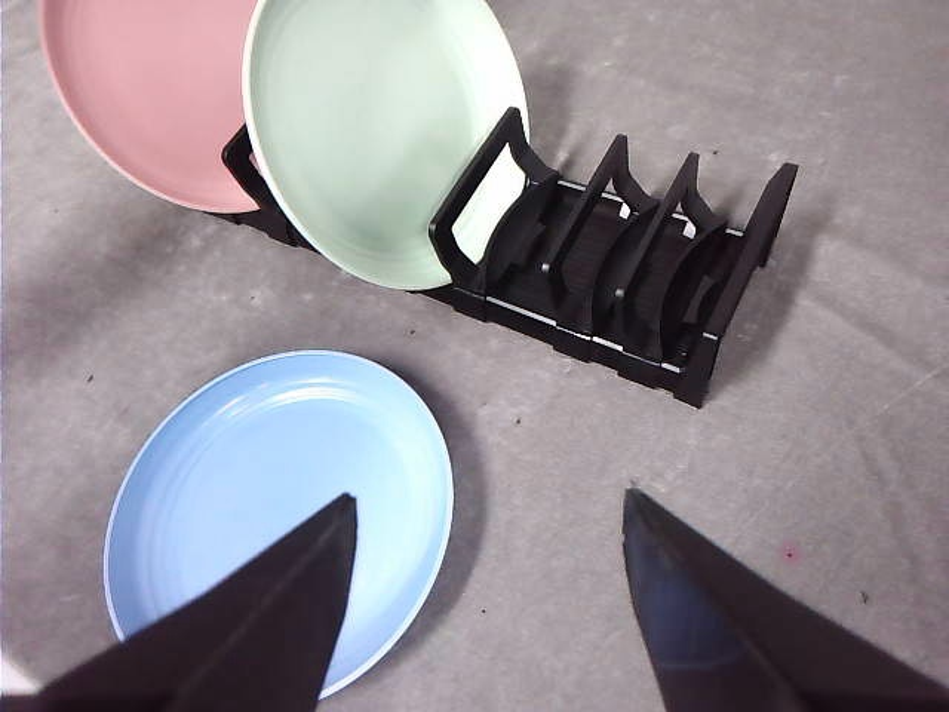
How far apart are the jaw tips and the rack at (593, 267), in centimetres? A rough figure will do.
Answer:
About 31 centimetres straight-line.
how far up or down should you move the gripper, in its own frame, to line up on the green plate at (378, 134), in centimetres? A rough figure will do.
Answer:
You'd move 5 centimetres up.
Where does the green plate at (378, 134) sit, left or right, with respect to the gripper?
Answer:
Left.
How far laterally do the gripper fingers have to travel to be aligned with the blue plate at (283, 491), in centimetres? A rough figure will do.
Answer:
12 centimetres left, more or less.
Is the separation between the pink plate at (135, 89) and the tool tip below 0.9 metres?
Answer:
yes
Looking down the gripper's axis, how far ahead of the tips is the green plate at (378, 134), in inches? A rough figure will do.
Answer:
The green plate at (378, 134) is 13 inches ahead.
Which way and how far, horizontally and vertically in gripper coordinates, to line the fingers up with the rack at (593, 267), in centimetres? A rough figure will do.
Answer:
It's 7 centimetres right and 3 centimetres down in the gripper's frame.
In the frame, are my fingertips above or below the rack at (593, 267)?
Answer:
The fingertips appear below the rack at (593, 267) in the frame.
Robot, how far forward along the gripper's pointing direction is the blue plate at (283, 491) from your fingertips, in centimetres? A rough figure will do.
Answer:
About 23 centimetres.
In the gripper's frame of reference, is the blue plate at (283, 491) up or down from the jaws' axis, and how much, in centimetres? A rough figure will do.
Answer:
It's 15 centimetres down in the gripper's frame.
